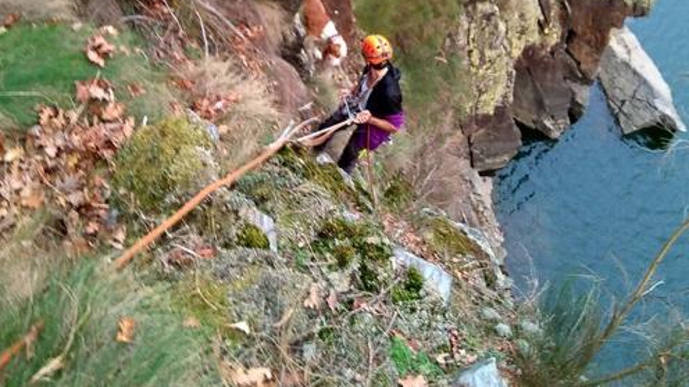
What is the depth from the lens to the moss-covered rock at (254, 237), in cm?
435.5
